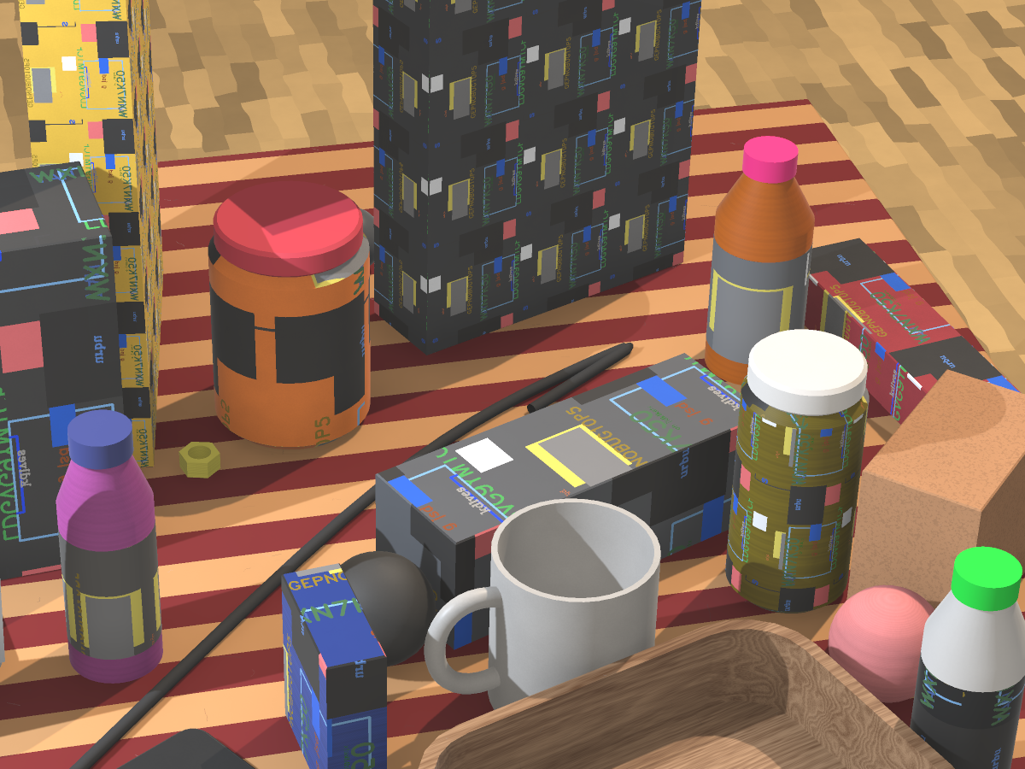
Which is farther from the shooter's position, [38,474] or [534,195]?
[534,195]

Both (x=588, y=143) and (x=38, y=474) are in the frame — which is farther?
(x=588, y=143)

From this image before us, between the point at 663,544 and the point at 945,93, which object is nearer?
the point at 663,544

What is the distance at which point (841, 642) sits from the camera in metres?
1.303

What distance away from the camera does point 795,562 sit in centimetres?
135.5

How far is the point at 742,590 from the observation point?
1380 mm

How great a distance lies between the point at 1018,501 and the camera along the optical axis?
53.31 inches

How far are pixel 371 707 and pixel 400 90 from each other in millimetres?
411

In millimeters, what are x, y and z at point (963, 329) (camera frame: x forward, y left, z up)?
(1608, -267, 33)

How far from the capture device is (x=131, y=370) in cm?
143.6

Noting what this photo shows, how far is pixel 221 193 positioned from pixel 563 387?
1.004 feet

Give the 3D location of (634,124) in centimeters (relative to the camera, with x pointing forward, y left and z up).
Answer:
(157.9, -7.1, 15.1)

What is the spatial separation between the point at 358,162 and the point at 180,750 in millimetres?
579

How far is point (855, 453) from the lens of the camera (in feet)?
4.374

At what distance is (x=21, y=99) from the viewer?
3.412m

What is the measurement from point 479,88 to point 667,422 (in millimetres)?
226

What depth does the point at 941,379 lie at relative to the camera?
4.549ft

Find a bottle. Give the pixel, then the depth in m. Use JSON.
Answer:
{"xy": [758, 257], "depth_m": 1.504}
